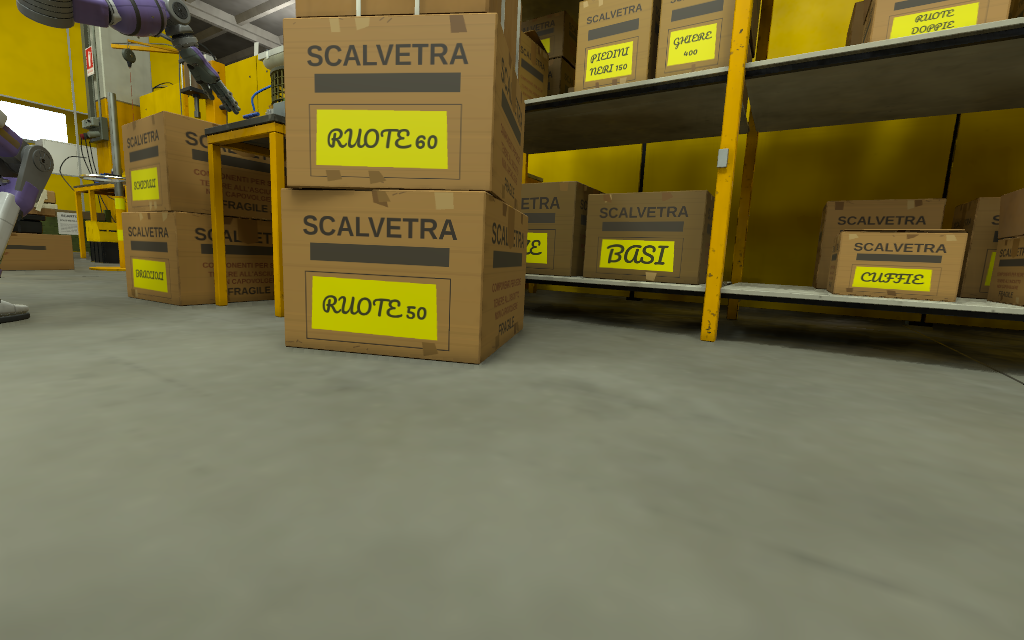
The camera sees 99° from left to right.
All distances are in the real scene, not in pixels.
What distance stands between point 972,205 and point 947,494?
1412mm

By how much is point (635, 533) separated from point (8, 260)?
13.564ft

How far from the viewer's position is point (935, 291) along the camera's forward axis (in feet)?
3.67

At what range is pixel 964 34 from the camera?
1001mm

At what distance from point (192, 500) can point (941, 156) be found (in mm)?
2689

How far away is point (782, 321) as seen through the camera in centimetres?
191.3

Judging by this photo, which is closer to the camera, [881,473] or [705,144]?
[881,473]

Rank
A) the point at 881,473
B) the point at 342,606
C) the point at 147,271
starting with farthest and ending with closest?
the point at 147,271
the point at 881,473
the point at 342,606

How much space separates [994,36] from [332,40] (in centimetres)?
143.5

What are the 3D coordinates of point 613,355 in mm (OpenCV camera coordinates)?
(245, 86, 1069)

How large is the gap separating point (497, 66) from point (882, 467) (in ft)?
2.89

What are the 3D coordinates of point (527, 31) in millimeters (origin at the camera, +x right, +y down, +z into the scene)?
(61, -1142, 1755)

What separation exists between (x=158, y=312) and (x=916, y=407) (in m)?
1.95

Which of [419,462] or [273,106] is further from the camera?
[273,106]

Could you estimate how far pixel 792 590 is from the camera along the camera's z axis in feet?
1.03

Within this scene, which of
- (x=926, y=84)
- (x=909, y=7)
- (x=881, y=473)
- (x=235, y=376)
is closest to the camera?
(x=881, y=473)

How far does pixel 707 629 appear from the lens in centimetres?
27.6

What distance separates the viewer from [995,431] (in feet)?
2.15

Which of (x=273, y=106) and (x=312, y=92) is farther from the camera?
(x=273, y=106)

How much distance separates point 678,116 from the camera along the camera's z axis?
1641 mm

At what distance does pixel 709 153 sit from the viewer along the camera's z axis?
2320 millimetres

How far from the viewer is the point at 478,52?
0.85 m

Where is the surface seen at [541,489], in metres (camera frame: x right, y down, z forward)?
(0.029, 0.166, 0.435)
